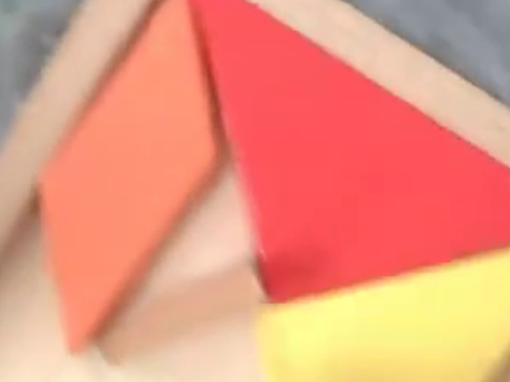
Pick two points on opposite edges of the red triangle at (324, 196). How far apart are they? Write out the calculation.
Actual size ≈ 4.7 cm
Opposite edges: (266, 289), (390, 93)
Size in the image = sqrt((390 - 266)^2 + (289 - 93)^2) = 232 px
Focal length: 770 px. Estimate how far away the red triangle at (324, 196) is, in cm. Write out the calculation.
Distance = focal length * actual size / size in the image = 770 * 4.7 / 232 = 15.6 cm
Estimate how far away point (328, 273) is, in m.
0.16
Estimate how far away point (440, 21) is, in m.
0.17
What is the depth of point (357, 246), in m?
0.16
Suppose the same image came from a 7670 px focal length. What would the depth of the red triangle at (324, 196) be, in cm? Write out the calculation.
Distance = focal length * actual size / size in the image = 7670 * 4.7 / 232 = 155.4 cm
